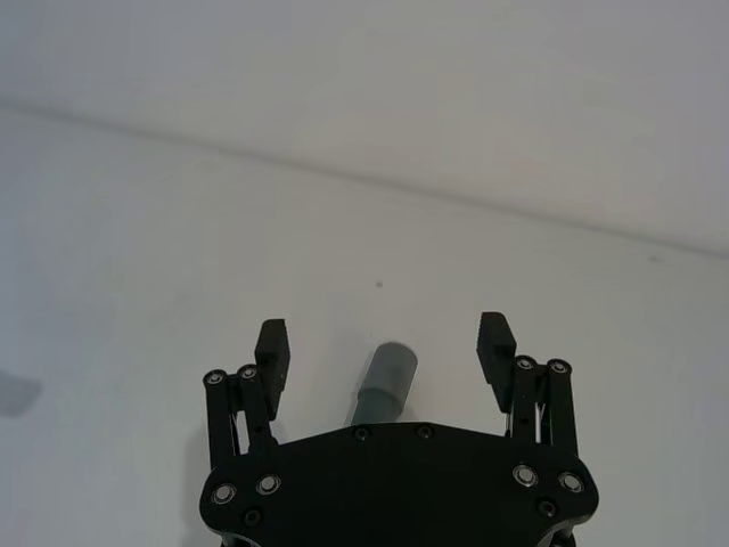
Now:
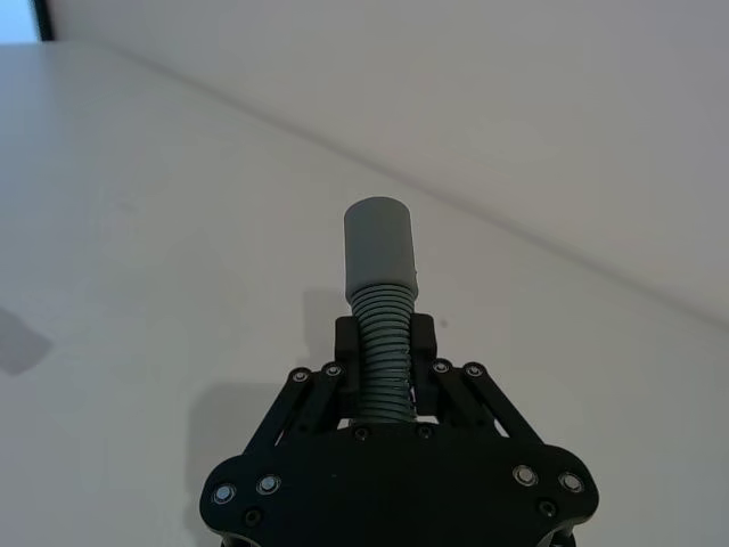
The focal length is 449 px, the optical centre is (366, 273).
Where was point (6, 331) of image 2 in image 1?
out of view
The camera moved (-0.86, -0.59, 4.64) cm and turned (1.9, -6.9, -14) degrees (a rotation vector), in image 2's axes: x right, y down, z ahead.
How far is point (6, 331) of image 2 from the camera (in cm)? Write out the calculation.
Match in image 1: out of view, so can't triangulate
Estimated depth ≈ 28.3 cm
